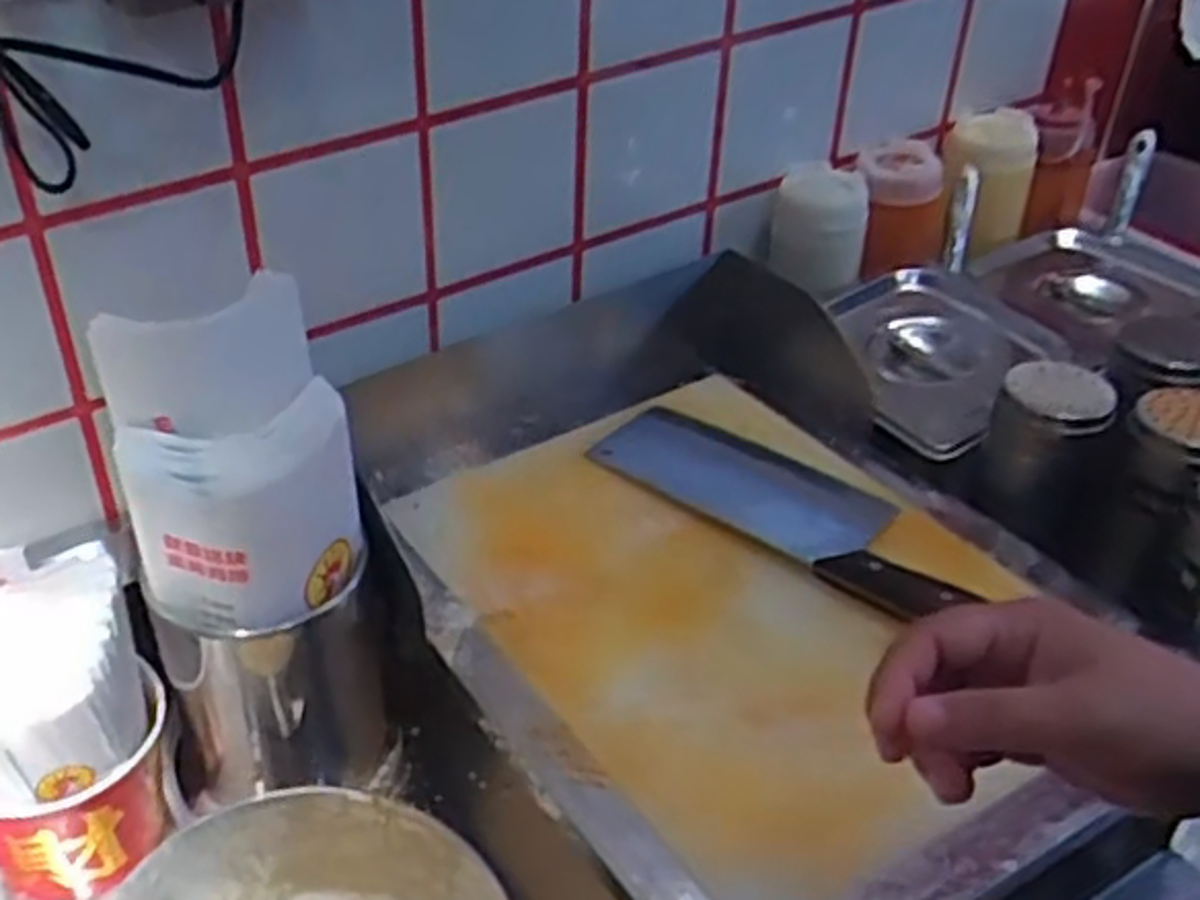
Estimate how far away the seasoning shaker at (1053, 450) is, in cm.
72.7
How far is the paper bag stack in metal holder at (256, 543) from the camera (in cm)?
67.7
